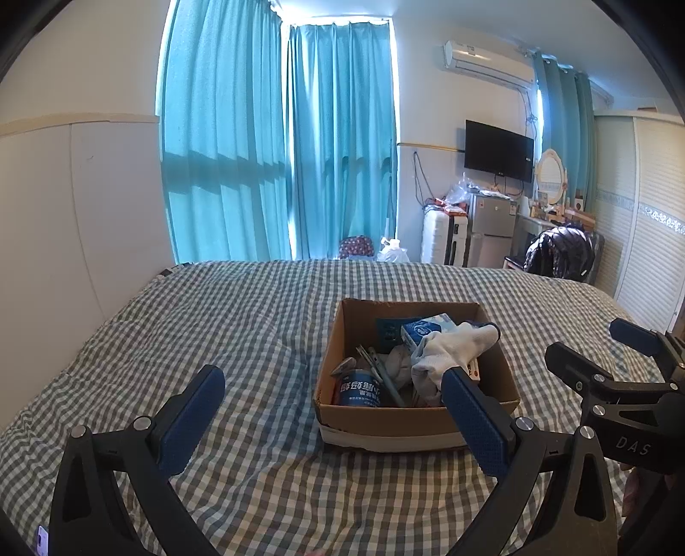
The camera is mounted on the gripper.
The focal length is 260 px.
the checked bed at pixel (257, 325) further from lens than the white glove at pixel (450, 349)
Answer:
Yes.
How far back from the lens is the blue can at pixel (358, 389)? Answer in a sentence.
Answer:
Seen from the camera, the blue can at pixel (358, 389) lies at a depth of 0.297 m.
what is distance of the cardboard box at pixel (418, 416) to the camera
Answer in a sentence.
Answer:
The distance from the camera to the cardboard box at pixel (418, 416) comes out to 0.221 m.
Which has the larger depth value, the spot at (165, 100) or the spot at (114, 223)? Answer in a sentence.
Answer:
From the camera's viewpoint, the farther of the spot at (165, 100) and the spot at (114, 223) is the spot at (165, 100).
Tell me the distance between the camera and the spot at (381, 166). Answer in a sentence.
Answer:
The depth of the spot at (381, 166) is 2.074 m.
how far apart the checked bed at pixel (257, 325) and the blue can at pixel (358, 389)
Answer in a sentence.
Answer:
Taking depth into account, the checked bed at pixel (257, 325) and the blue can at pixel (358, 389) are 0.259 m apart.
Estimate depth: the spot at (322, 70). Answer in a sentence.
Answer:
The distance from the camera to the spot at (322, 70) is 1.672 m.
